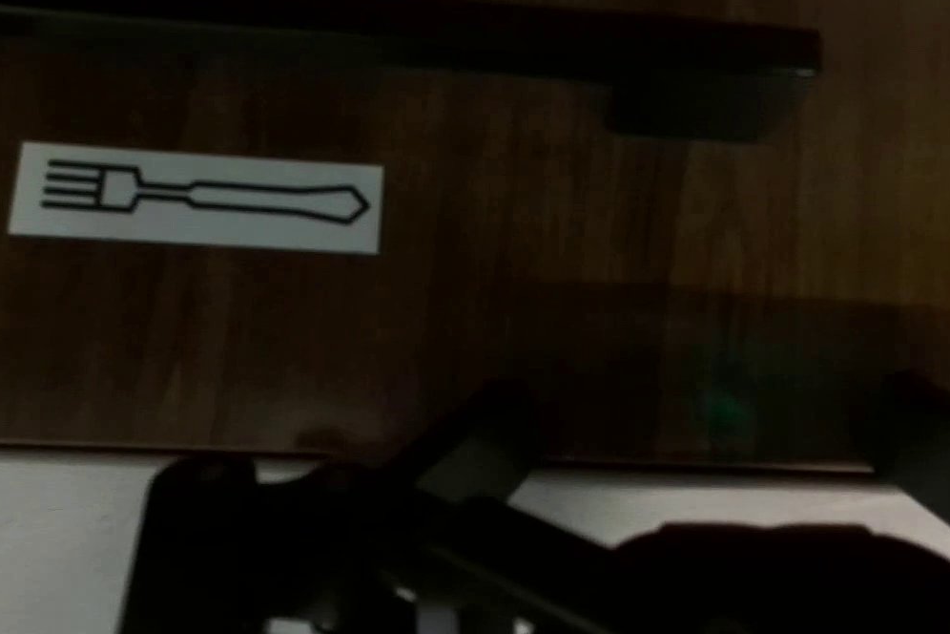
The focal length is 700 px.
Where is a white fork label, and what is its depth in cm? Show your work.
Position in the image: (196, 197)
Edge pixels: (14, 188), (382, 208)
Size in pixels = √((382 − 14)² + (208 − 188)²) = 369 px
Physical size ≈ 7.3 cm
Distance = focal length × physical size ÷ size in pixels = 700 × 7.3 ÷ 369 = 13.8 cm
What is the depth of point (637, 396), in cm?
14.5
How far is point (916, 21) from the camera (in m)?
0.17
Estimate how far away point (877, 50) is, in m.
0.16
